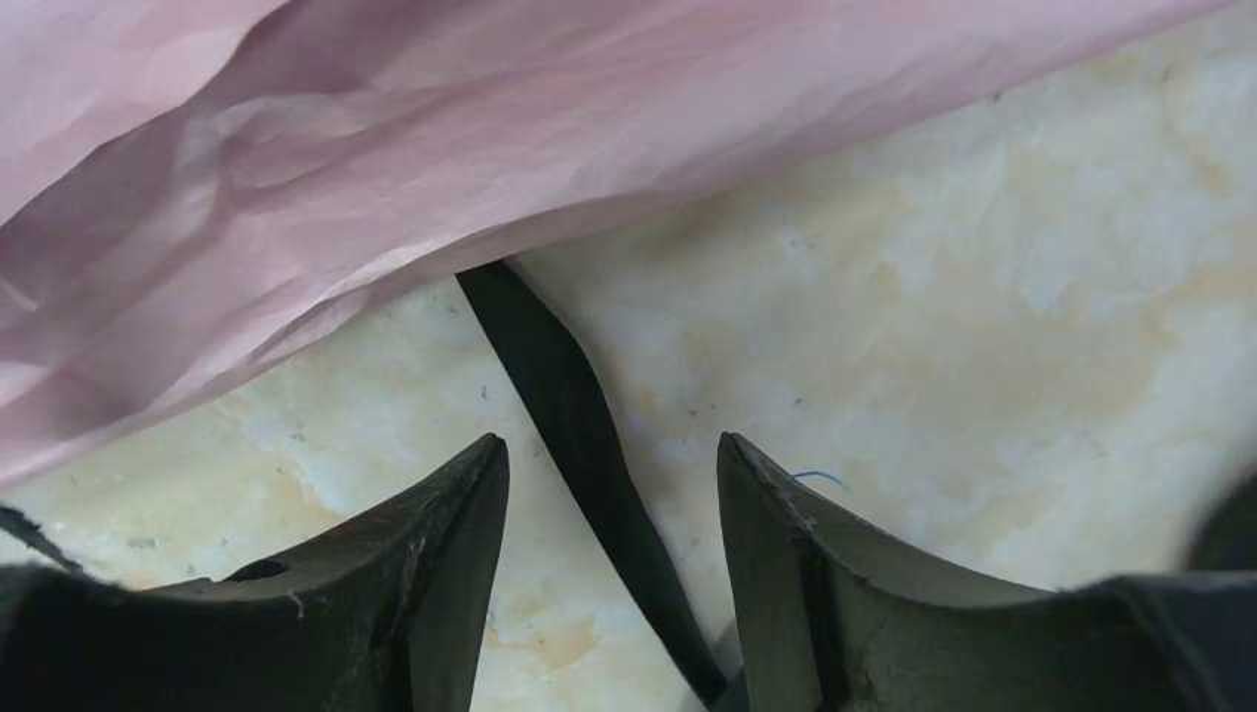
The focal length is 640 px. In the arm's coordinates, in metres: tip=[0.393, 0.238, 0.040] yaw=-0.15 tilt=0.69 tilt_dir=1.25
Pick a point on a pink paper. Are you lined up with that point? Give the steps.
Pink paper: pixel (412, 137)
Going straight down, the gripper lands at: (603, 426)
Gap right in the image: about -0.037 m
Gap up in the image: about 0.064 m
Image right, in the arm's axes = (cos(yaw), sin(yaw)) = (cos(-0.15), sin(-0.15)) = (0.989, -0.149)
Image up, in the arm's axes = (-sin(yaw), cos(yaw)) = (0.149, 0.989)
Move = gap right * image right + gap up * image up = -0.037 * (0.989, -0.149) + 0.064 * (0.149, 0.989) = (-0.027, 0.069) m
New position = tip + move = (0.393, 0.238) + (-0.027, 0.069) = (0.366, 0.307) m
Distance to move = sqrt((-0.027)^2 + 0.069^2) = 0.074 m
Lined up (within 0.02 m)? 0.074 >= 0.02, so no
